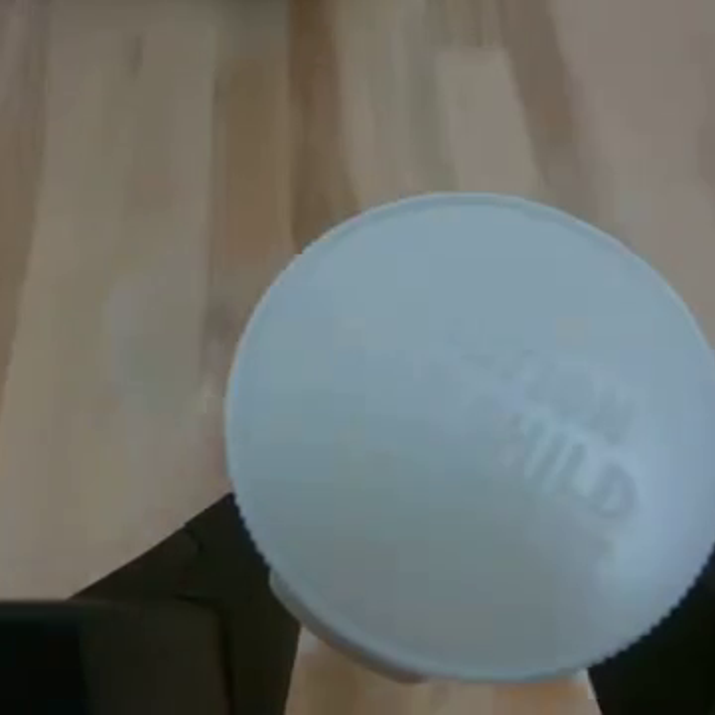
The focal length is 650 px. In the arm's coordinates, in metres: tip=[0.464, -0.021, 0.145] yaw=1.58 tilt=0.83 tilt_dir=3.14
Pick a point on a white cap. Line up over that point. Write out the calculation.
White cap: at (479, 437)
Where the gripper would land: (429, 469)
Offset right in the picture ≈ -0.001 m
Offset up in the picture ≈ -0.012 m (as if seen from straight overhead; perspective puts the point's pixel above the landing spot)
Picture right, in the arm's axes = (cos(yaw), sin(yaw)) = (cos(1.58), sin(1.58)) = (-0.009, 1.000)
Picture up, in the arm's axes = (-sin(yaw), cos(yaw)) = (-1.000, -0.009)
Move = offset right · picture right + offset up · picture up = -0.001 · (-0.009, 1.000) + (-0.012) · (-1.000, -0.009) = (0.012, -0.001) m
Target = tip + move = (0.464, -0.021) + (0.012, -0.001) = (0.476, -0.022) m
Length of the move = √(0.012² + (-0.001)²) = 0.012 m
Already lined up (within 0.02 m)? 0.012 < 0.02, so yes
